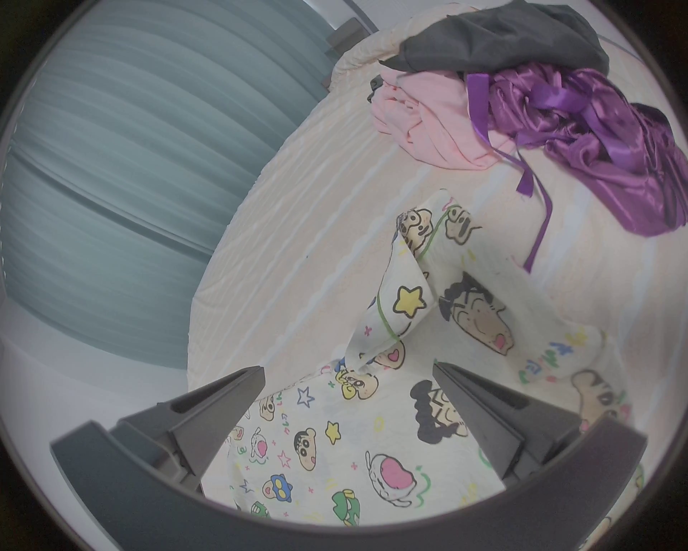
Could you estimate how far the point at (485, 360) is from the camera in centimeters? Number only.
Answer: 9.7
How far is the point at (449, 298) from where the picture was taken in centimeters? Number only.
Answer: 12.3
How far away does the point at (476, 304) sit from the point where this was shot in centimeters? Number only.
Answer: 10.7
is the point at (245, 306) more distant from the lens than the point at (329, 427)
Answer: yes
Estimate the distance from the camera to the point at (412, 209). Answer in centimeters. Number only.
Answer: 17.4
